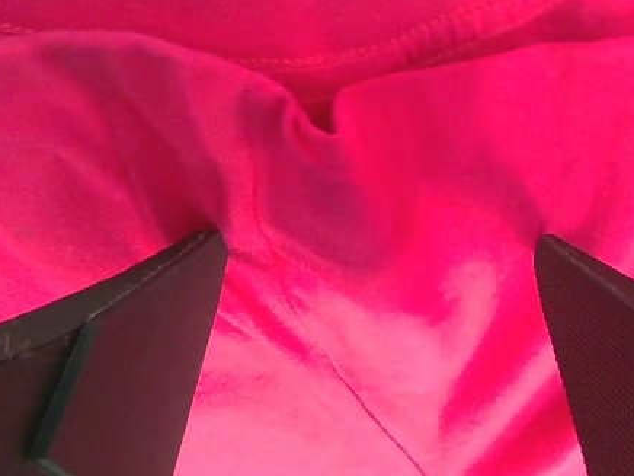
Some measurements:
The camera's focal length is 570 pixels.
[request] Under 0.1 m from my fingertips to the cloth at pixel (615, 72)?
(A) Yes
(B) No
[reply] A
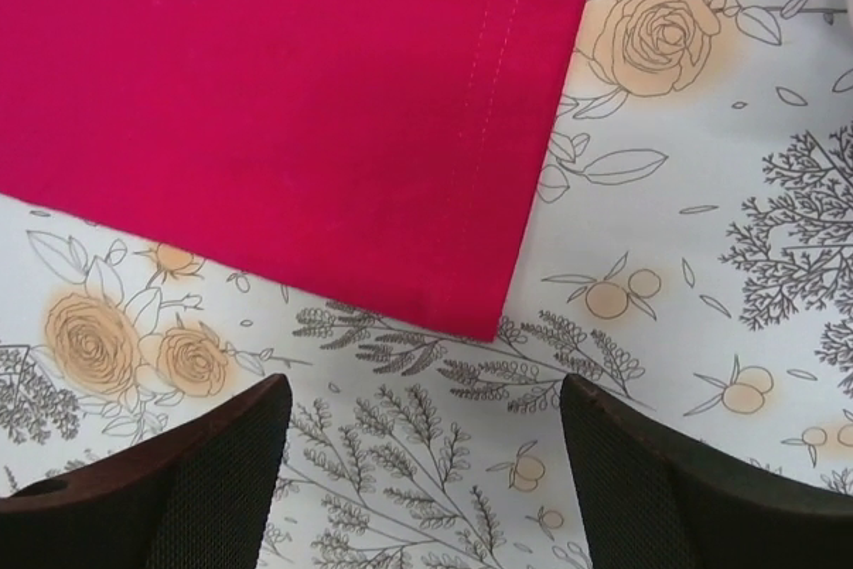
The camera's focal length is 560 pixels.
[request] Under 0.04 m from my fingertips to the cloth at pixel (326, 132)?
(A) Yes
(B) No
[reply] B
